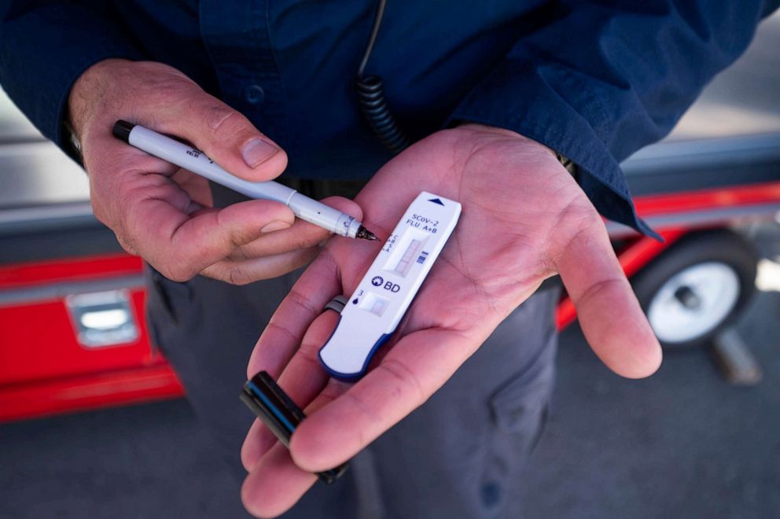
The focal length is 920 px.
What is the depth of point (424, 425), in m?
0.466
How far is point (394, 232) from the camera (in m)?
0.405
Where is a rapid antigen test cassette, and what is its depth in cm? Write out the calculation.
Location: (388, 285)
Edges: (333, 377), (443, 199)
Apparent size = √((443 - 333)² + (377 - 199)²) = 209 px
Physical size ≈ 8.8 cm
Distance = focal length × physical size / apparent size = 920 × 8.8 / 209 = 38.7 cm
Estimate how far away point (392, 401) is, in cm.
33.6
